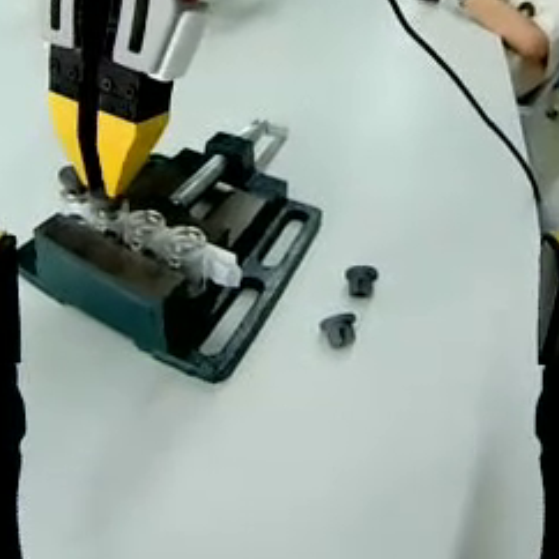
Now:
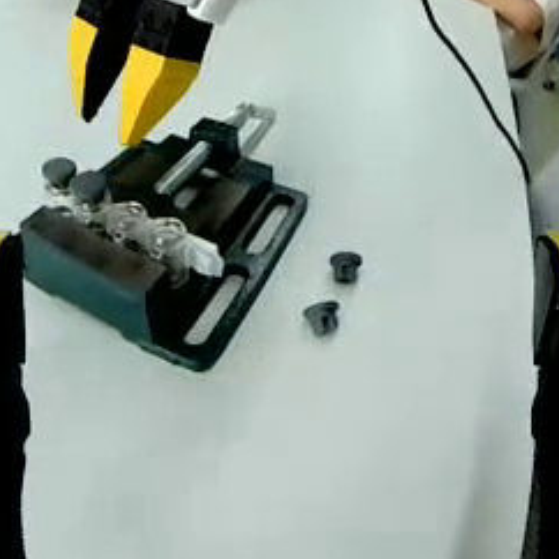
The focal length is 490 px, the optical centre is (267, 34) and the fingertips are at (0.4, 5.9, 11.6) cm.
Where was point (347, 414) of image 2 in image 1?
[363, 423]
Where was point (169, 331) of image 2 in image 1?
[184, 341]
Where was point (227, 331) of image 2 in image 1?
[243, 342]
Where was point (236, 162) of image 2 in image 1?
[251, 176]
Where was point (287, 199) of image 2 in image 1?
[301, 215]
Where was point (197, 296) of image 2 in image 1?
[213, 307]
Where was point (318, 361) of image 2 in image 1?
[332, 372]
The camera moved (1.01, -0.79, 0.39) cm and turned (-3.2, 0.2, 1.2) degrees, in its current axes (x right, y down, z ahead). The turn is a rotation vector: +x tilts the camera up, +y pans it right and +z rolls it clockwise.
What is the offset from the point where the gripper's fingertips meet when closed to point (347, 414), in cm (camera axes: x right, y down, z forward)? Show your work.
In image 1: (363, 423)
Lens distortion: too large to triangulate
Estimated depth ~ 17.4 cm
Right of the camera ~ 3.7 cm
Down from the camera ~ 17.6 cm
Offset = (right, down, depth) - fingertips = (3.7, 17.6, 17.4) - (0.4, 5.9, 11.6) = (3.3, 11.7, 5.8) cm
Would closing now pinch that exact spot? no
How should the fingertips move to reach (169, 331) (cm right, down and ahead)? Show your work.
In image 1: (184, 341)
Lens distortion: too large to triangulate
Estimated depth ~ 20.8 cm
Right of the camera ~ -4.9 cm
Down from the camera ~ 14.8 cm
Offset = (right, down, depth) - fingertips = (-4.9, 14.8, 20.8) - (0.4, 5.9, 11.6) = (-5.3, 8.9, 9.2) cm
Would closing now pinch that exact spot? no
